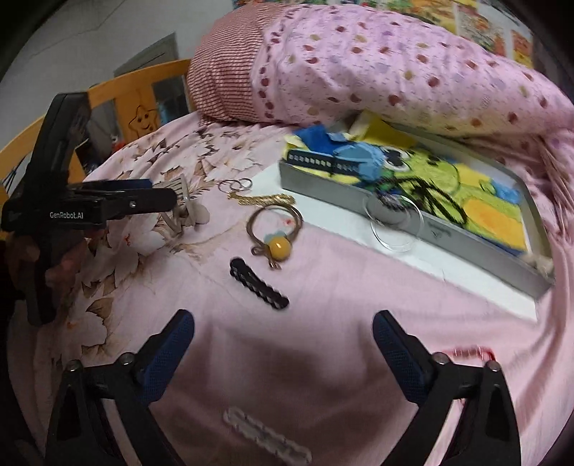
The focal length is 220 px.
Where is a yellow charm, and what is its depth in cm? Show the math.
Pixel: (280, 246)
Edges: (276, 236), (284, 260)
Apparent size = √((284 − 276)² + (260 − 236)²) = 25 px
Physical size ≈ 2.0 cm
Depth = focal length × physical size ÷ apparent size = 220 × 2.0 ÷ 25 = 17.6 cm
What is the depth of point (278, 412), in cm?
10.2
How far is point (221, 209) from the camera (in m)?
0.23
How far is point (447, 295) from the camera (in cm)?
13.9
